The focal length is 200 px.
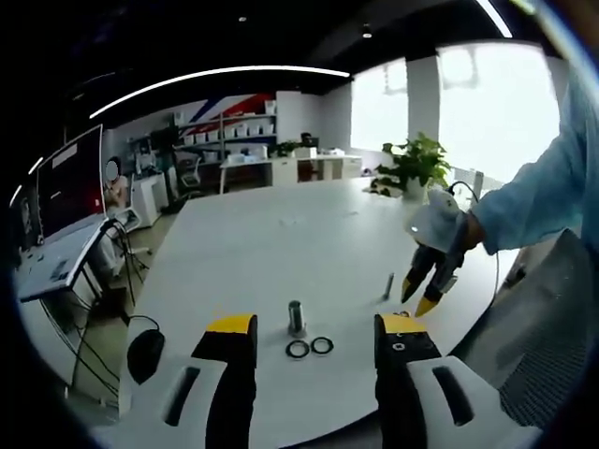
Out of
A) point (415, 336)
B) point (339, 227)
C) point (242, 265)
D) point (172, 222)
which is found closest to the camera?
point (415, 336)

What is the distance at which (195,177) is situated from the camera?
3628 millimetres

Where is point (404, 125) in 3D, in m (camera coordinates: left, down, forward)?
(-1.481, -1.662, 2.644)

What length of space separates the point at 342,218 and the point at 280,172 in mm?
2399

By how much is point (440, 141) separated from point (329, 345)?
2.801 meters

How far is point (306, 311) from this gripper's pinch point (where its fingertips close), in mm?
231

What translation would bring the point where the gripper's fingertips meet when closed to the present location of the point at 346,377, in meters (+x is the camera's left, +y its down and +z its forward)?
(-0.049, 0.155, 0.090)

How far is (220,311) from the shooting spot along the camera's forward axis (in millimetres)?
324

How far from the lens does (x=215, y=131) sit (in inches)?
165.48

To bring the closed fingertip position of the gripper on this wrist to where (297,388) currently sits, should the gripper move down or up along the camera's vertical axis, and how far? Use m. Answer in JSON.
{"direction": "down", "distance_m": 0.164}

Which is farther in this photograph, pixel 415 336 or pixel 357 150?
pixel 357 150

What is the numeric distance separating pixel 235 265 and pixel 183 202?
3.805m

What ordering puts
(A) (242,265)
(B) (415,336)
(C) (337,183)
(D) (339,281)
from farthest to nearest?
(C) (337,183) → (A) (242,265) → (D) (339,281) → (B) (415,336)

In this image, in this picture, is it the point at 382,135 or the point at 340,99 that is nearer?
the point at 382,135

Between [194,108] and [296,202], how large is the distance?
5531 mm

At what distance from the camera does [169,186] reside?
306.0 cm

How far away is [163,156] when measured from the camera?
2752mm

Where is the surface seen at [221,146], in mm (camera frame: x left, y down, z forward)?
(2346, -2105, 4368)

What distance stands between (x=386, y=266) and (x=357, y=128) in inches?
161.05

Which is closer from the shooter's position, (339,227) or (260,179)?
(339,227)

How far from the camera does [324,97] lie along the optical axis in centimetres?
475.4

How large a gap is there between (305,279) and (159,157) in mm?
3992

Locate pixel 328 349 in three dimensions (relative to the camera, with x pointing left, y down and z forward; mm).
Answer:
(-23, 183, 260)

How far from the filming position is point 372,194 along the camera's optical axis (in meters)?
1.027

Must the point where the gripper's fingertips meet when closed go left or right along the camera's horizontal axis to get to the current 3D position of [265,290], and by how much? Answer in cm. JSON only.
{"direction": "left", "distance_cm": 9.5}

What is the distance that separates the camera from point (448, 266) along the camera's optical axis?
0.768 ft

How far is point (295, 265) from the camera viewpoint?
46.6cm
